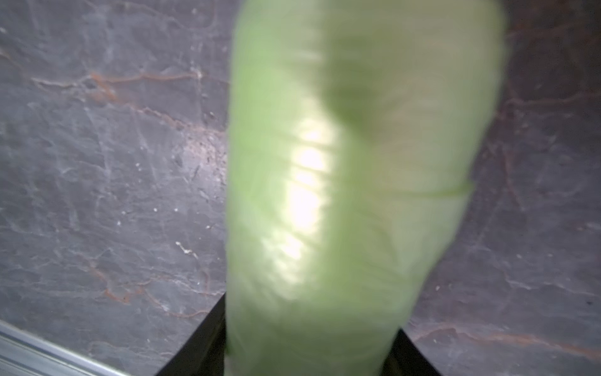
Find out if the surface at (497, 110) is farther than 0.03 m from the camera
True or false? True
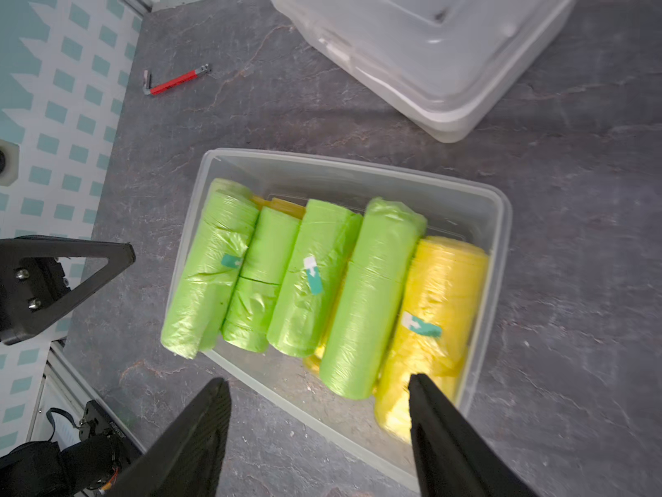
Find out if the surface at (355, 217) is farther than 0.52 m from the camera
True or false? False
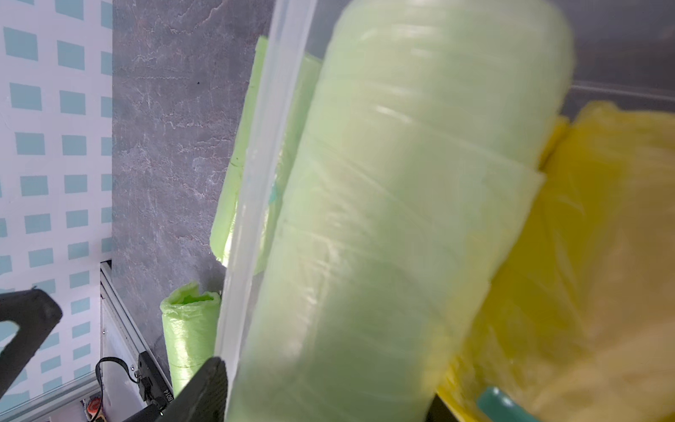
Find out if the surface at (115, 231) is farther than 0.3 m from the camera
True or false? True
